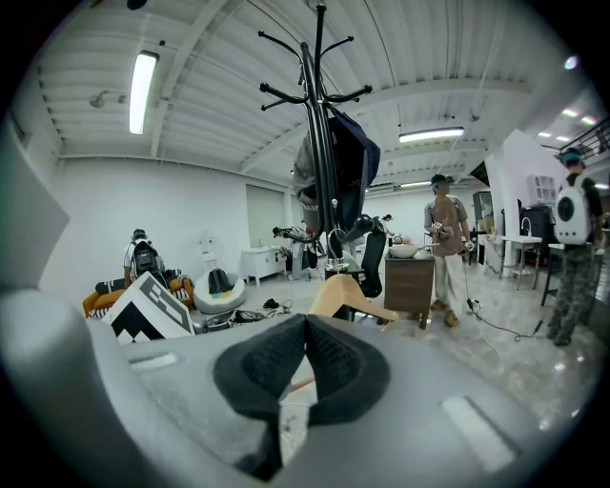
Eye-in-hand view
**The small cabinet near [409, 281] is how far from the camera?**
Its depth is about 122.6 cm.

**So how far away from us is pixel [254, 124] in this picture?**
195.8 cm from the camera.

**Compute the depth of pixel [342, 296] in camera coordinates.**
20.7 cm, roughly.

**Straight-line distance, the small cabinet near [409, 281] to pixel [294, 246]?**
Straight line: 260.4 cm.

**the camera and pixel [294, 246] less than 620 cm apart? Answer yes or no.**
Yes

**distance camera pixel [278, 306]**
Pixel [278, 306] sits about 211.9 cm away.

